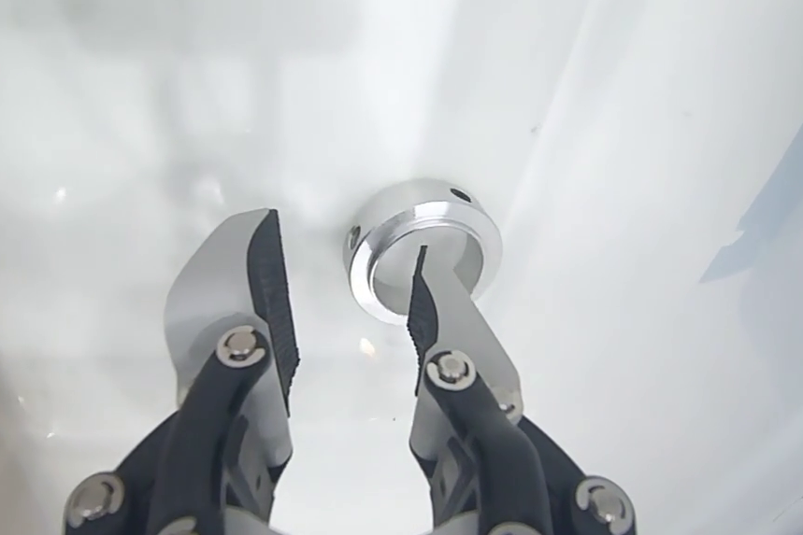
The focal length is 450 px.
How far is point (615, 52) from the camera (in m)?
0.123
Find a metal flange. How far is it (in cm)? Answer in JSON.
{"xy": [413, 214], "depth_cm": 13.0}
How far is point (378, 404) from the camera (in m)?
0.202
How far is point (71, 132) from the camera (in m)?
0.113
